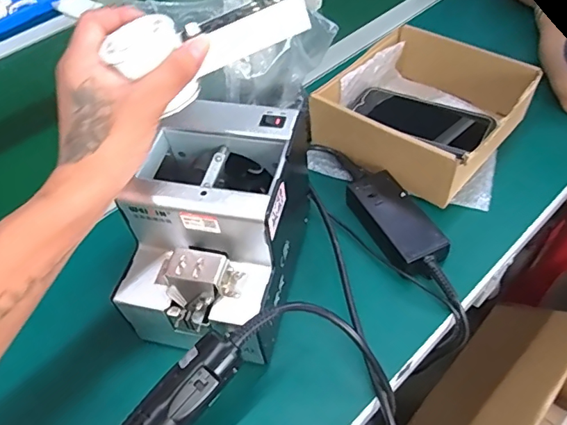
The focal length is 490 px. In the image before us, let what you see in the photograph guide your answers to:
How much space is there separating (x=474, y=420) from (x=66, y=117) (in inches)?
27.48

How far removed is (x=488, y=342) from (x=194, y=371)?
666 millimetres

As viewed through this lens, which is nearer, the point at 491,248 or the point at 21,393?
the point at 21,393

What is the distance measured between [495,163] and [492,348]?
41.2cm

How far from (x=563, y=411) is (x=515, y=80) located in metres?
0.677

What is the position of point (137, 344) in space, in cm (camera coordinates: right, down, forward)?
(-13.6, 12.3, 45.5)

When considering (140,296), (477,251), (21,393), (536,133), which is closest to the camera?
(140,296)

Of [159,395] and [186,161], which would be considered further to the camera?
[186,161]

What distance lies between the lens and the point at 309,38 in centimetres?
57.0

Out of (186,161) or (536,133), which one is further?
(536,133)

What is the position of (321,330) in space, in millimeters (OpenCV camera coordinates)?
(34, 107, 442)

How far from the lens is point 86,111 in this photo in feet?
1.072

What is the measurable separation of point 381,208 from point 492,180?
0.148 m

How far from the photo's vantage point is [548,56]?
2.087 feet

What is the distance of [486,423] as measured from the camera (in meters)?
0.713

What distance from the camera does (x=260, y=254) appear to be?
15.74 inches

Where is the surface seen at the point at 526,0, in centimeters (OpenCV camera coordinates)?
(37.6, -32.9, 75.4)

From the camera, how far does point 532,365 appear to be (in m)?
0.748

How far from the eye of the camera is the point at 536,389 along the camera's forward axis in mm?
710

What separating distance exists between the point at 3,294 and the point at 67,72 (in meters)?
0.152

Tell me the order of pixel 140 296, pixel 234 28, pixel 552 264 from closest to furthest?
pixel 234 28, pixel 140 296, pixel 552 264

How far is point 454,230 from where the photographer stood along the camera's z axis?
1.668 feet

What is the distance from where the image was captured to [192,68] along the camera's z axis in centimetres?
34.6
